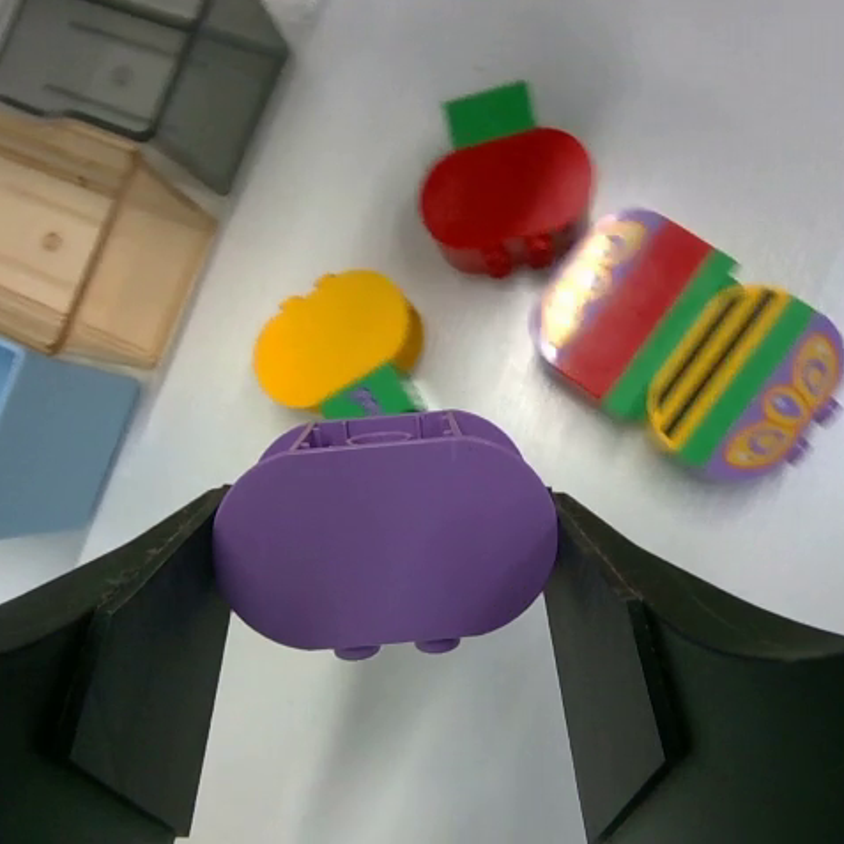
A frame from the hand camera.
With x increasing toward the image's left edge, which of the yellow oval lego at x=333, y=335 or the green brick at x=494, y=114 has the smaller x?
the green brick
If the yellow oval lego at x=333, y=335 stays put and the green brick at x=494, y=114 is nudged so they touch, which way is the green brick at x=494, y=114 nudged, right or left, as the camera sees it?
left
Would a line sliding down from the top of the photo reach the green brick at x=494, y=114 before the yellow oval lego at x=333, y=335?
yes
